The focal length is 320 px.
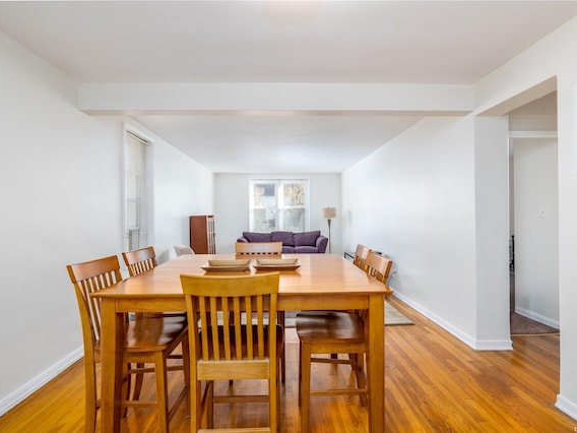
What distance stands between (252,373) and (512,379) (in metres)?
2.02

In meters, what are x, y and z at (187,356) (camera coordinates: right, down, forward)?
(-0.60, 0.83, 1.88)

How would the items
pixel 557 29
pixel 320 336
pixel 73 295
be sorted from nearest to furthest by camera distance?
pixel 320 336
pixel 557 29
pixel 73 295

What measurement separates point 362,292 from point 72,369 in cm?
239

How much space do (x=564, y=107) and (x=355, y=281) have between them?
67.0 inches

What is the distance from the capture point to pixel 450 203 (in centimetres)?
325

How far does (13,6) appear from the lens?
1.72 metres

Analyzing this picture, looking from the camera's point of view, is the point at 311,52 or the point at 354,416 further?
the point at 311,52

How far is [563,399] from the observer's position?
1.96 m

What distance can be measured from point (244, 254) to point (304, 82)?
1645 millimetres

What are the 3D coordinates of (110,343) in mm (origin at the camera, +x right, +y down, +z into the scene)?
(-876, 621, 1555)

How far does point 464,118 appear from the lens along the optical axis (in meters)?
3.01

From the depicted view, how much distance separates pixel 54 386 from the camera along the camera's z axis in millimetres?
2216

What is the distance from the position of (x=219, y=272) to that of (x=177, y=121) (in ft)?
7.87

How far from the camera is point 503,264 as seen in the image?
288cm

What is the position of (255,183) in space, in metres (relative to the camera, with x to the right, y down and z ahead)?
(-0.86, -0.86, 8.27)

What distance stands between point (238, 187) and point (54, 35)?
20.3 feet

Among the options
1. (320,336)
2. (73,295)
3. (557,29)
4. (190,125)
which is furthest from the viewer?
(190,125)

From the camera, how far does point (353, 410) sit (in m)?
1.95

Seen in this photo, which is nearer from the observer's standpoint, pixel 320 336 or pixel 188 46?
pixel 320 336

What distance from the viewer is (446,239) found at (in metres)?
3.34

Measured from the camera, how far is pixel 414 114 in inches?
118

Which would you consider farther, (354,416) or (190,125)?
(190,125)
